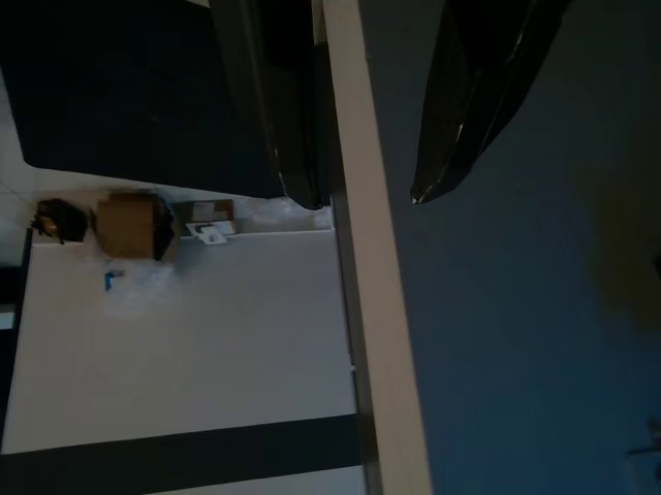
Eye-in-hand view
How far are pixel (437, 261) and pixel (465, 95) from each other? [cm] Around 22.7 centimeters
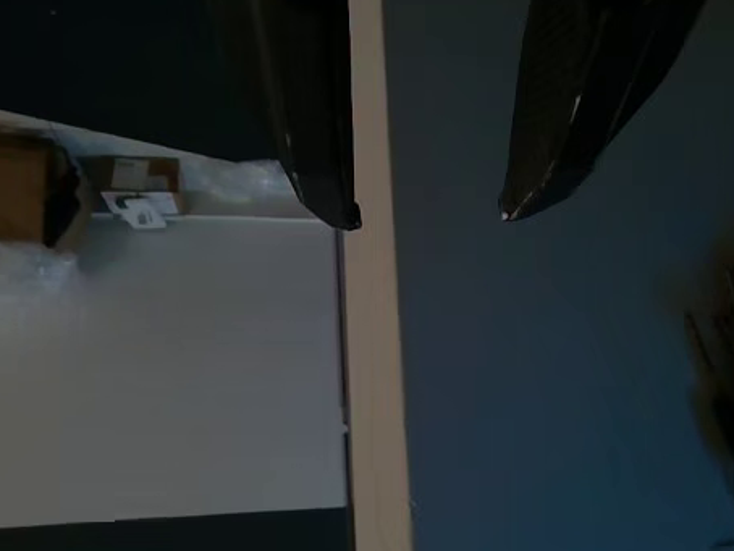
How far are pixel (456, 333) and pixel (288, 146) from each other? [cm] Around 21.5 centimeters
